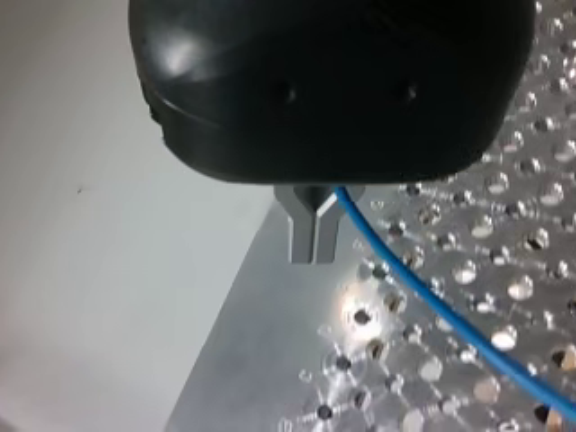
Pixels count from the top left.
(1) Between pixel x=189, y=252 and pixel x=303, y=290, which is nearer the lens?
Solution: Pixel x=303, y=290
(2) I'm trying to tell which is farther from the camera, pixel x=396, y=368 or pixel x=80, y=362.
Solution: Pixel x=80, y=362
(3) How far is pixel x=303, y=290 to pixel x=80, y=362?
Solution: 1.013m
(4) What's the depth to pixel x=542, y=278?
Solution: 0.204m
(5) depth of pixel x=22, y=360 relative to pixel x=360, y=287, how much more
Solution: 0.928m
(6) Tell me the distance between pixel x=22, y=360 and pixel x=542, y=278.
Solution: 1.194m
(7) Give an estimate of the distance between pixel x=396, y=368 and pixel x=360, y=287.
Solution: 0.036m
